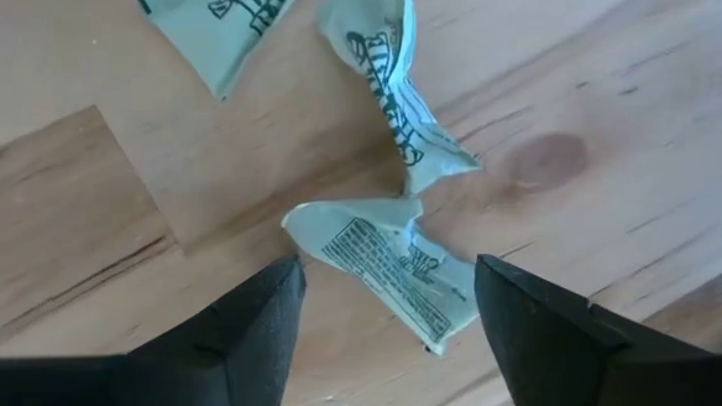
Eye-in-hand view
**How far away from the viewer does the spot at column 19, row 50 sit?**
3.5 in

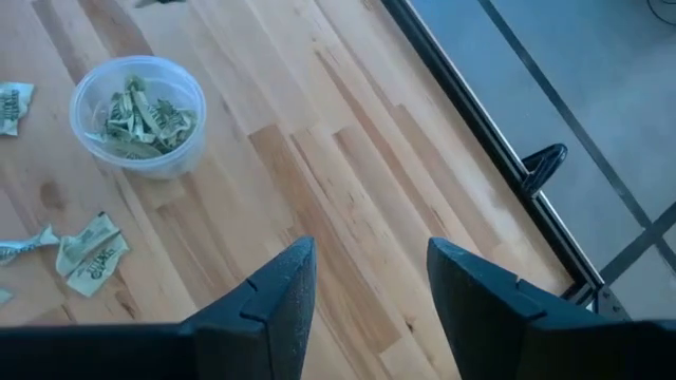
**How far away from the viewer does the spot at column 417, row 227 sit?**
16.8 in

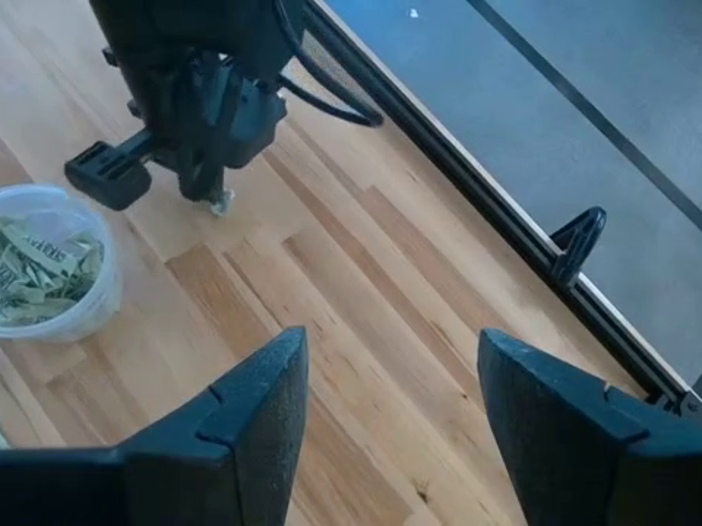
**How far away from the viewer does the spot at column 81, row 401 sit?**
14.2 in

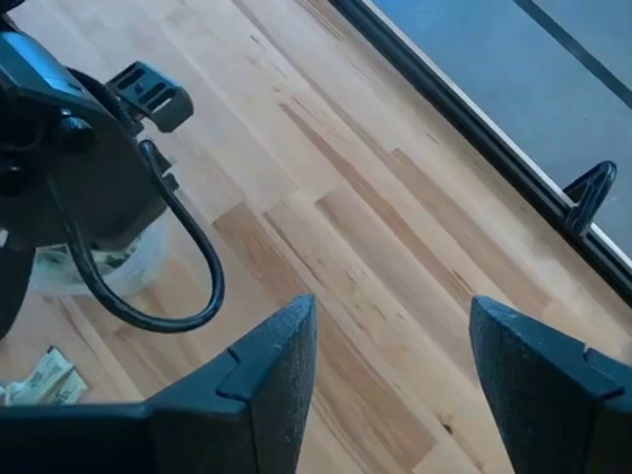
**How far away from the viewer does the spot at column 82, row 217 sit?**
7.8 in

